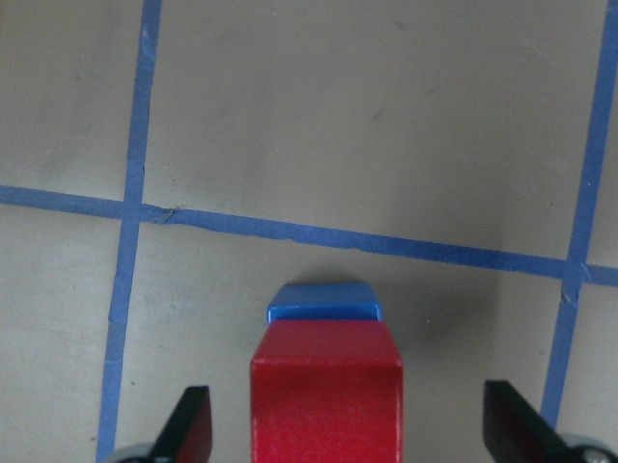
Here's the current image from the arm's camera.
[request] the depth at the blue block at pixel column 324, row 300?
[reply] Approx. 20.3 cm.
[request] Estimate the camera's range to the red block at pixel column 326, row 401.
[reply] Approx. 14.8 cm.
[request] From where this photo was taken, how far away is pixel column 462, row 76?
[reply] Approx. 23.1 cm.
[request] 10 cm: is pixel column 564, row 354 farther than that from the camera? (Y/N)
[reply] Y.
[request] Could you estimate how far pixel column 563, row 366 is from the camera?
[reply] Approx. 23.8 cm.
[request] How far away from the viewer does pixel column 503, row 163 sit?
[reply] Approx. 23.3 cm.
